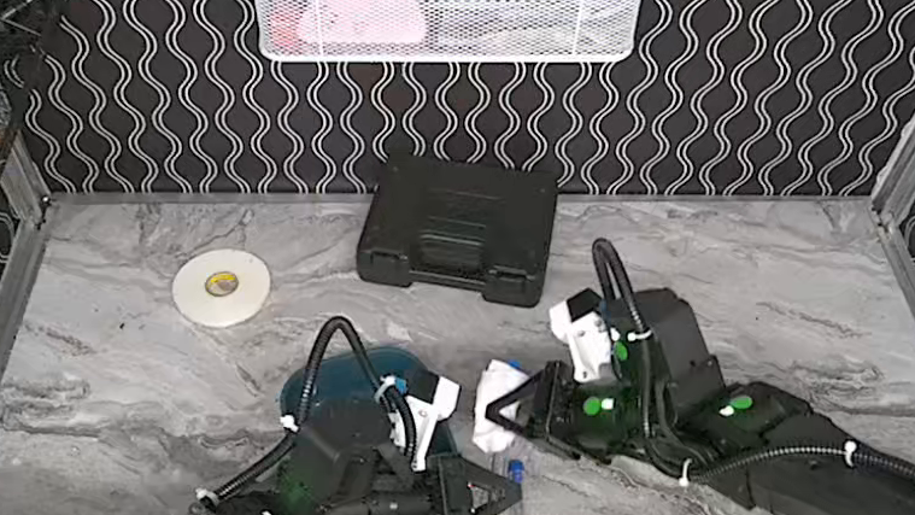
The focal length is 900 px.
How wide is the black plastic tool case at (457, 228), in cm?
23.6
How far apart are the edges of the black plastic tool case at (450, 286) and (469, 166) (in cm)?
18.6
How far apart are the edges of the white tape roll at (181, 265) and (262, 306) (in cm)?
12.0
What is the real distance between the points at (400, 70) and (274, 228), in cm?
26.9
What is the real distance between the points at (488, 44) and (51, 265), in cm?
63.8
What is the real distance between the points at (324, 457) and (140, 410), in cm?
45.0
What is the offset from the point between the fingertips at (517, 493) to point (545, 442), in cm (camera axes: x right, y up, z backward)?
1.6, 5.7, 6.2
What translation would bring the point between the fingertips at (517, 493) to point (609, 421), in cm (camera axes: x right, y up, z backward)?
6.4, 7.6, 8.2
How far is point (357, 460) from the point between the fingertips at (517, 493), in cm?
20.5
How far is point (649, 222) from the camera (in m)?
1.215
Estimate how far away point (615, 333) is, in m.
0.673
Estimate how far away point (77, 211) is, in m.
1.235
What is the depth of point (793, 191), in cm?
126.5
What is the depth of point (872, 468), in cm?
55.8
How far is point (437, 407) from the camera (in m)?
0.781
